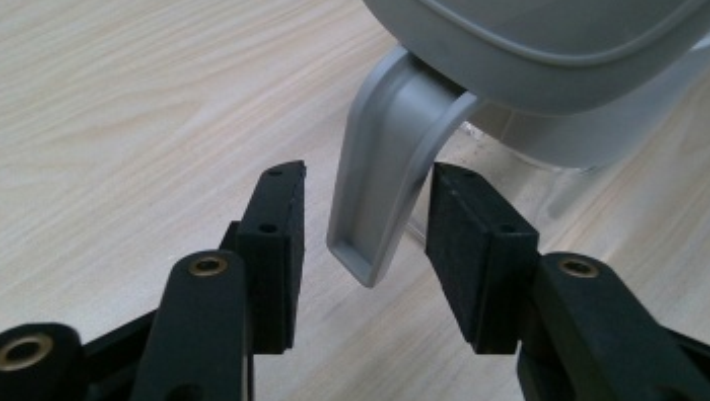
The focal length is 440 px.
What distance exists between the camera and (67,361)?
0.054m

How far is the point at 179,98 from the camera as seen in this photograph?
20.9cm

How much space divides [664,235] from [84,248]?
234 mm

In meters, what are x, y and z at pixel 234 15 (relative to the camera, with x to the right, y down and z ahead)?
(-0.070, -0.108, 0.251)

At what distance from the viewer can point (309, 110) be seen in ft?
0.694

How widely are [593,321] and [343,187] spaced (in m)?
0.056

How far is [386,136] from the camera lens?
89 mm

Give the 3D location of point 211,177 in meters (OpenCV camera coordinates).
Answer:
(-0.061, -0.010, 0.184)

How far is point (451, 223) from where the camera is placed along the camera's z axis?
0.099 metres

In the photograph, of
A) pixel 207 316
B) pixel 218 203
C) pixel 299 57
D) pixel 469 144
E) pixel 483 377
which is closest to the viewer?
pixel 207 316

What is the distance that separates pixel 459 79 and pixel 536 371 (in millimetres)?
53

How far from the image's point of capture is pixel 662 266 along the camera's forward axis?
181 mm

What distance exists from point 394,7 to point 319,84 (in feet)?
0.488

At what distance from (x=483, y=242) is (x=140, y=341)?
2.42 inches

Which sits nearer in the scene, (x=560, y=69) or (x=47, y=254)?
(x=560, y=69)

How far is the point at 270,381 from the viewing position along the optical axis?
141 mm

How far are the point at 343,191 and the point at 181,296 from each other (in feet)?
0.150

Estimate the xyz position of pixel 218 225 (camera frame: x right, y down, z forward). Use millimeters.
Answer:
(-54, 10, 171)

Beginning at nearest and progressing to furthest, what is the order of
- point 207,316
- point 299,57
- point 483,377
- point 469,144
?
1. point 207,316
2. point 483,377
3. point 469,144
4. point 299,57

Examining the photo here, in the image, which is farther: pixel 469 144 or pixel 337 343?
pixel 469 144

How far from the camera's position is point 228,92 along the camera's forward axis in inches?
8.43

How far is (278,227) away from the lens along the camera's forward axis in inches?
3.20
